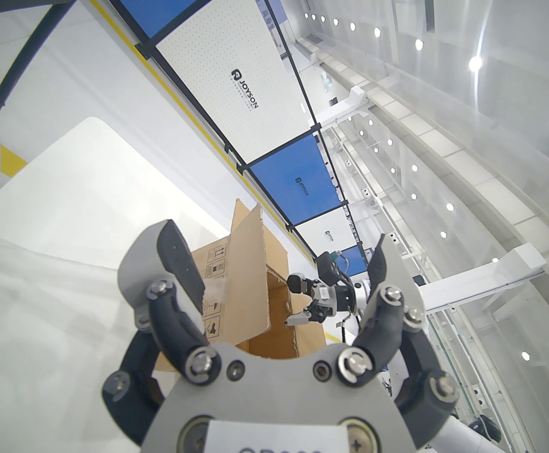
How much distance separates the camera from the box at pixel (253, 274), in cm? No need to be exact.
~32 centimeters.
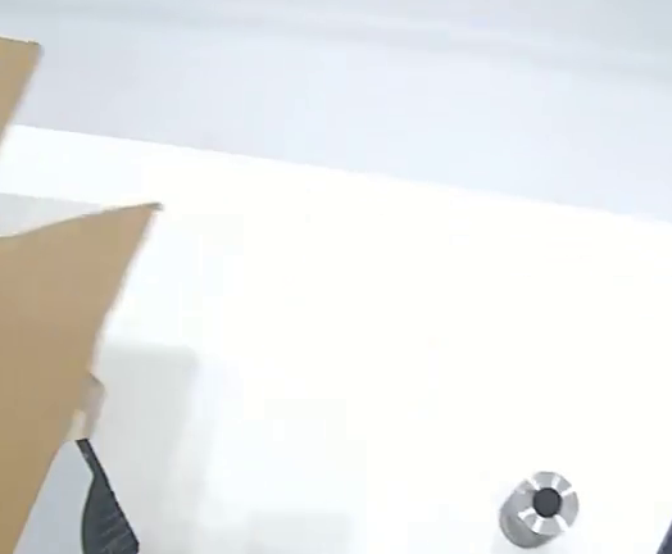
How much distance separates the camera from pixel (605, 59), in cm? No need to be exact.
~145 centimeters.
